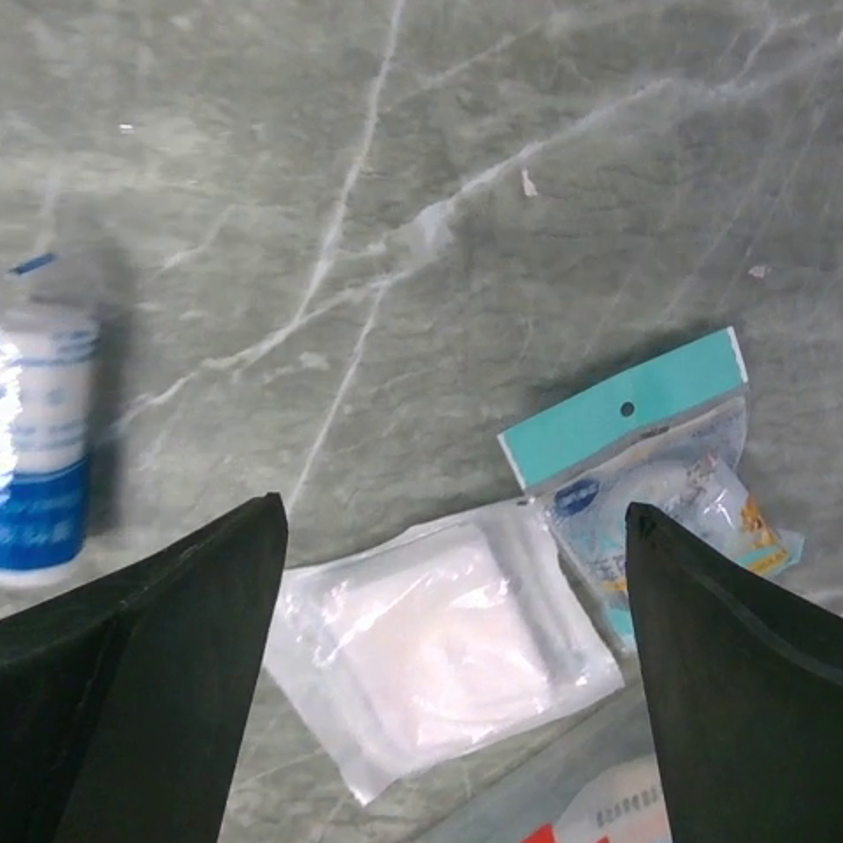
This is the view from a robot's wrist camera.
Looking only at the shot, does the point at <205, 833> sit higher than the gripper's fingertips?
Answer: No.
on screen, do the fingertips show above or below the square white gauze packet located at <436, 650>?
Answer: In the image, the fingertips are above the square white gauze packet located at <436, 650>.
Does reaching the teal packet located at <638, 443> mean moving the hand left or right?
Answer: Going by the photo, right.
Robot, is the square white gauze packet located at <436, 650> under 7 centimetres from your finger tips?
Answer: No.
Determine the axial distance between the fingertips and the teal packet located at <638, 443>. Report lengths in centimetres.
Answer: 6.9 centimetres ahead.
